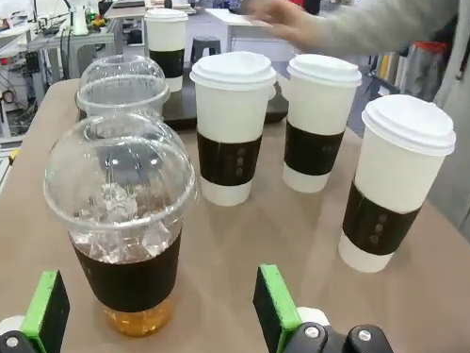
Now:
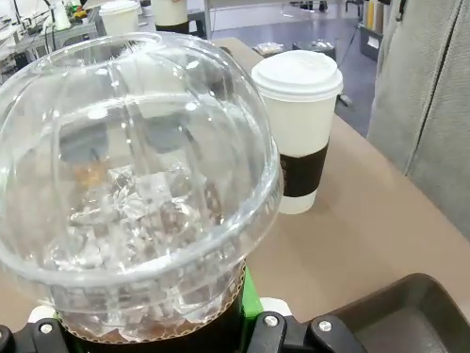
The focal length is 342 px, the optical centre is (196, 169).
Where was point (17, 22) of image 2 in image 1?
[33, 19]
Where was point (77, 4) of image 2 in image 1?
[95, 12]
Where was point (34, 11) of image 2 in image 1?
[52, 12]
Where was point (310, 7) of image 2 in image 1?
hidden
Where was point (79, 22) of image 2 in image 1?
[97, 30]
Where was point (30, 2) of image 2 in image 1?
[50, 1]
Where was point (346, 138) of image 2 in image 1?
hidden
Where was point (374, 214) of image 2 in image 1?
[442, 276]
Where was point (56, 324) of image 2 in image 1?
on the gripper
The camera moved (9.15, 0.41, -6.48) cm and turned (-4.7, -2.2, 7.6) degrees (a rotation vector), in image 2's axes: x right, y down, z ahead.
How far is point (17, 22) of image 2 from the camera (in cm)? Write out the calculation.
Match in image 1: (33, 19)
Lens distortion: too large to triangulate
Depth: about 219.7 cm
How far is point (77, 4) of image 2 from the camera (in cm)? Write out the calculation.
Match in image 1: (95, 12)
Lens distortion: too large to triangulate
Depth: about 241.7 cm
